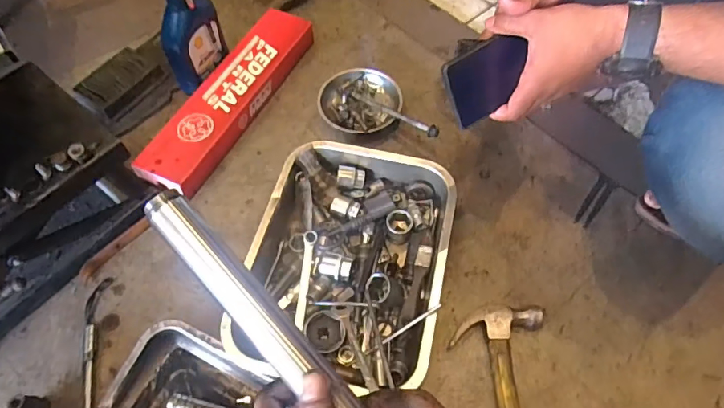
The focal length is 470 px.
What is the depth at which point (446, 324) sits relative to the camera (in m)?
0.678

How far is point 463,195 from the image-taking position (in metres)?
0.798

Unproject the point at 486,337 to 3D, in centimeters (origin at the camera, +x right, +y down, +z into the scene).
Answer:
(17.2, 18.4, 65.2)

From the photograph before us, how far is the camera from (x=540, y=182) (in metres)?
0.809

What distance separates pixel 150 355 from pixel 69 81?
0.578 m

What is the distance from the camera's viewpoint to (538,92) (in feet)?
1.628

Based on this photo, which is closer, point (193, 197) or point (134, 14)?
point (193, 197)

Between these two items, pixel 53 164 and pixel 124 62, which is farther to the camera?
pixel 124 62

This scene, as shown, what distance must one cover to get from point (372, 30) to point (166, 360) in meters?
0.748

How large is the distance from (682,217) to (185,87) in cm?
81.3

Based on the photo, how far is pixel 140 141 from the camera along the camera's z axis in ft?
2.759

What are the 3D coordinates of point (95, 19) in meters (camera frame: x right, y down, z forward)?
(-0.591, -0.409, 1.054)

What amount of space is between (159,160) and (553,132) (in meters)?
0.732

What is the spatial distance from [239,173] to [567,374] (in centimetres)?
59.6

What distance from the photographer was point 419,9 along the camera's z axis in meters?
1.067

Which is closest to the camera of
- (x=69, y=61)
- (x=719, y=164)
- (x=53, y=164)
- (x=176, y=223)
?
(x=176, y=223)

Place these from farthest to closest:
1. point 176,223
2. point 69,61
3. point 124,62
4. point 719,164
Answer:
point 69,61 > point 124,62 > point 719,164 > point 176,223

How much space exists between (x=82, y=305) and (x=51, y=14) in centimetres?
74.1

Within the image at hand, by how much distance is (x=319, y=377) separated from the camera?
0.854 feet

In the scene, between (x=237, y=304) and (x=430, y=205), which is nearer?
(x=237, y=304)

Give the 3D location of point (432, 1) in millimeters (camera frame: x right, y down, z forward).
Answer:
(163, -471, 1102)

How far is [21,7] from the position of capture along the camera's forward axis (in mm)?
1070

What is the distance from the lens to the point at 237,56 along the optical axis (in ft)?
2.973
